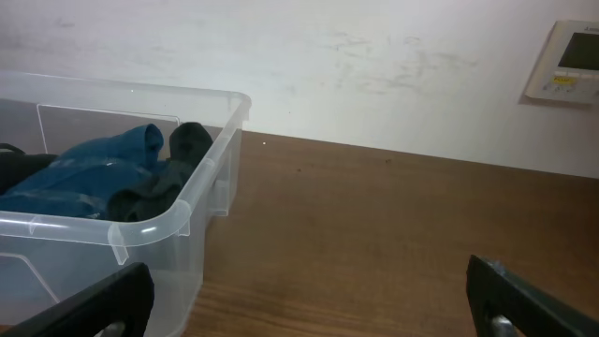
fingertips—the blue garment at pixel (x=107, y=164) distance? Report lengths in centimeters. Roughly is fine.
32
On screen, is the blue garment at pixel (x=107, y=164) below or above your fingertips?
above
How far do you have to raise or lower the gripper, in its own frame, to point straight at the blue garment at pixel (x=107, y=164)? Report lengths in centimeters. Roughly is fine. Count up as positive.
-6
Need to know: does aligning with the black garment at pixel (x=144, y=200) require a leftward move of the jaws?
yes
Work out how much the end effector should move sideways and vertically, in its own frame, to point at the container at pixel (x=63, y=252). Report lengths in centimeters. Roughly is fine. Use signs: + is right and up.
(-14, -5)
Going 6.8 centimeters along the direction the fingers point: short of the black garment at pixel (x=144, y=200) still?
yes
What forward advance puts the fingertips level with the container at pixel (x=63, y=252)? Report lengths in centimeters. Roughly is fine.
7
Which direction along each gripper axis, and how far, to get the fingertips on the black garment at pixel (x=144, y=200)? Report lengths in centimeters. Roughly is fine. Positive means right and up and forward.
(-12, -5, 14)
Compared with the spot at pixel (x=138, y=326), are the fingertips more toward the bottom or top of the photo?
top
